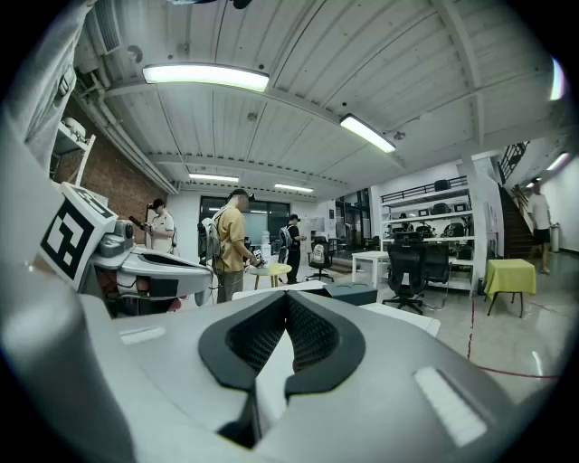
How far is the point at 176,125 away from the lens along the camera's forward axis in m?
1.557

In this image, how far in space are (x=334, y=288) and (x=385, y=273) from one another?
3183 millimetres

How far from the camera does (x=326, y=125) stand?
73.90 inches

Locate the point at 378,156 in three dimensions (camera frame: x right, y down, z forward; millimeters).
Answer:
(2071, -1593, 2604)

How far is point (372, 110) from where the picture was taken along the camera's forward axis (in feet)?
4.729

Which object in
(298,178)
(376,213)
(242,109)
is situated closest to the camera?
(242,109)

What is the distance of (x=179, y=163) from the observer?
2387 millimetres

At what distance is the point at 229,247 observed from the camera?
123.5 cm

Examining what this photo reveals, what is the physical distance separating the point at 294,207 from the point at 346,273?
10.018 feet

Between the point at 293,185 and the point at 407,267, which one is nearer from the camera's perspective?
the point at 407,267

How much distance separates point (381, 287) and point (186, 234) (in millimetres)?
5788

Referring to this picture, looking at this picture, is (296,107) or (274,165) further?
(274,165)

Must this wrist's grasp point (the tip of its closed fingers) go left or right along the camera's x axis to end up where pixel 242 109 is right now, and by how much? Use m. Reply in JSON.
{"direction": "left", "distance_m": 0.642}

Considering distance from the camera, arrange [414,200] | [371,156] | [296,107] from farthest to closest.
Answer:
[371,156]
[414,200]
[296,107]

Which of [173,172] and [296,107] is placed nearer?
[296,107]

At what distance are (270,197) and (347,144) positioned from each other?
11.131 feet

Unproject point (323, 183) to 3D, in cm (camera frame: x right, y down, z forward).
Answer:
(106.8, -131.6, 399.0)

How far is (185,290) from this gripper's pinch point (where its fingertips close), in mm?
106

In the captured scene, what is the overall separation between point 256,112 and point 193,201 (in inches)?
155.54

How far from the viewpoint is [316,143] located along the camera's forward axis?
2.369 m

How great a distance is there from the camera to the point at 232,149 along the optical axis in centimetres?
250.4

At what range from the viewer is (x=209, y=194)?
175.98 inches

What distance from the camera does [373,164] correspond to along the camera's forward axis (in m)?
2.953

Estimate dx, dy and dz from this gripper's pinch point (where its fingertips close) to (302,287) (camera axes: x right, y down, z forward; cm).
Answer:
(10.3, 35.6, 76.1)

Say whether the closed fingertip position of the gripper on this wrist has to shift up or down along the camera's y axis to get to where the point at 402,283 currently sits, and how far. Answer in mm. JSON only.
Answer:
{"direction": "down", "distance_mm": 685}

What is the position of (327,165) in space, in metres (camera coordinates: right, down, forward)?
(0.993, -1.538, 3.190)

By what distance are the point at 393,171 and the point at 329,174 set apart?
5.839ft
